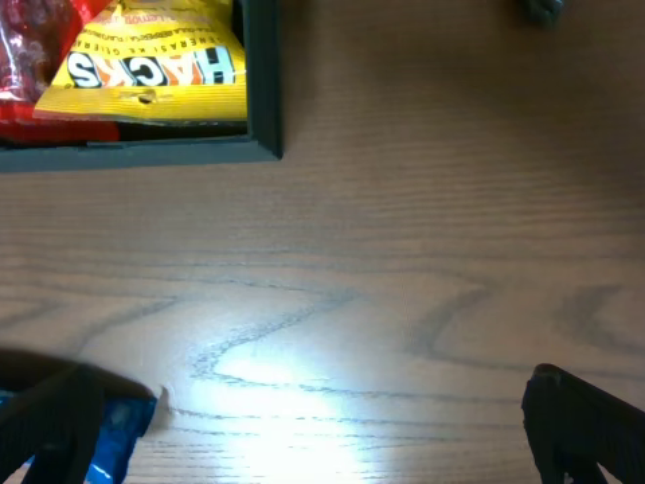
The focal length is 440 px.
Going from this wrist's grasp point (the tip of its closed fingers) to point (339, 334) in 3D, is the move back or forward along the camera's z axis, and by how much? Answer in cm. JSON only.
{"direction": "forward", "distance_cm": 18.2}

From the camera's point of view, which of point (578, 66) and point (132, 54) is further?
point (578, 66)

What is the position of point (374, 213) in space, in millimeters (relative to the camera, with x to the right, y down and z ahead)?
(32, -18, 270)

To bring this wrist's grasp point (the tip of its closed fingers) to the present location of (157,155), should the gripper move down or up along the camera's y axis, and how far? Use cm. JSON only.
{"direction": "up", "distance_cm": 7.9}

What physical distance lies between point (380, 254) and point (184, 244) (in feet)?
0.407

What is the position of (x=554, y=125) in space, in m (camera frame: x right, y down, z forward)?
(0.138, -0.069, 0.262)

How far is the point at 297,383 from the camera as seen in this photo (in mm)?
280

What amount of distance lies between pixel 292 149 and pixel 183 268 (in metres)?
0.102

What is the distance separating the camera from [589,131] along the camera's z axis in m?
0.262

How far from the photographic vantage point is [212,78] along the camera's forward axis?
22.1 centimetres

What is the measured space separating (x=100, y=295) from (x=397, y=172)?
0.206 metres

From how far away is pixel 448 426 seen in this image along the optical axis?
0.278m

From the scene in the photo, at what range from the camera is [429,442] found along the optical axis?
279mm

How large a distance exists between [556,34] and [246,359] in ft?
0.898

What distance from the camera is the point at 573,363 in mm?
272

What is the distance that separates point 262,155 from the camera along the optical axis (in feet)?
0.781

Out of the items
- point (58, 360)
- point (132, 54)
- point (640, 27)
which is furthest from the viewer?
point (58, 360)

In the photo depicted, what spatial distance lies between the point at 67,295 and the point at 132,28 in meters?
0.174

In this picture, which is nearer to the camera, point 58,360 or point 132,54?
point 132,54

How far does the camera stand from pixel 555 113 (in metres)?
0.262

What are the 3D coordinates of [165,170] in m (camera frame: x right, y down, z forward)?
(-0.099, -0.045, 0.273)

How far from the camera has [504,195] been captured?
26.6 cm

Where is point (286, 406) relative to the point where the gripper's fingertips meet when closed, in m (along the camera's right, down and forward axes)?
(-0.020, 0.072, 0.186)

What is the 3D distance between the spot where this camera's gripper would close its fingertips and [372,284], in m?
0.182

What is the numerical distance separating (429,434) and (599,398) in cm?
22.5

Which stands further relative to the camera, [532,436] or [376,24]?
[376,24]

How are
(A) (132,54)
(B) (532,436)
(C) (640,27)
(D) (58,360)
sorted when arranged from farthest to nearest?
(D) (58,360) → (C) (640,27) → (A) (132,54) → (B) (532,436)
